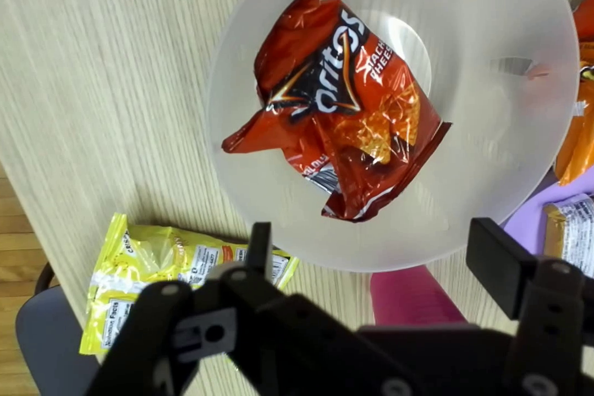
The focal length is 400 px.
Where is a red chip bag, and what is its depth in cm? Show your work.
Pixel: (351, 118)
Endpoints: (299, 172), (384, 42)
Size in pixels = sqrt((384 - 299)^2 + (172 - 42)^2) = 155 px
Actual size ≈ 9.2 cm
Distance from the camera = focal length * actual size / size in pixels = 400 * 9.2 / 155 = 23.7 cm
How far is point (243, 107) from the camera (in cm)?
22.8
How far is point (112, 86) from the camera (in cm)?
28.4
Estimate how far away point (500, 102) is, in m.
0.268
